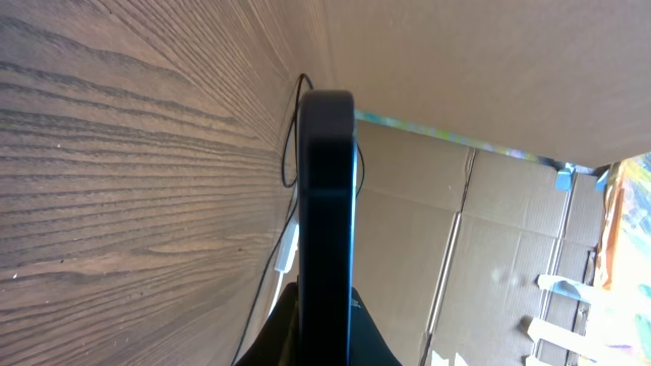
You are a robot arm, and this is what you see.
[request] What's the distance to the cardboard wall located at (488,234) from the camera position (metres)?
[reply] Around 1.019 metres.
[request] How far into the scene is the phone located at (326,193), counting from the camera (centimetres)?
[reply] Around 6.0 centimetres.
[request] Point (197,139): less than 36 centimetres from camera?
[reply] Yes.
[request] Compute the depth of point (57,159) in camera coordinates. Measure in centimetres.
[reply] Around 14.7 centimetres.
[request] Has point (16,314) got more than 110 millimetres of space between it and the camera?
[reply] Yes.
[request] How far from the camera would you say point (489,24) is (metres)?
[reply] Around 0.489 metres.
